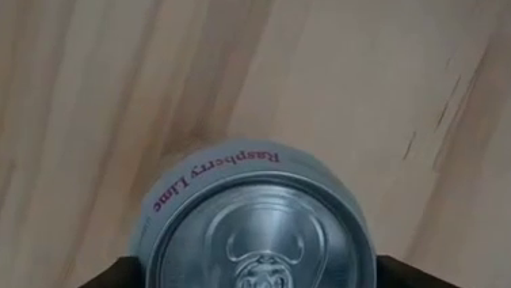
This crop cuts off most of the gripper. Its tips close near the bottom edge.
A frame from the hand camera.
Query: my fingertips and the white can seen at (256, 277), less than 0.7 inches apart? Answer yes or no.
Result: Yes
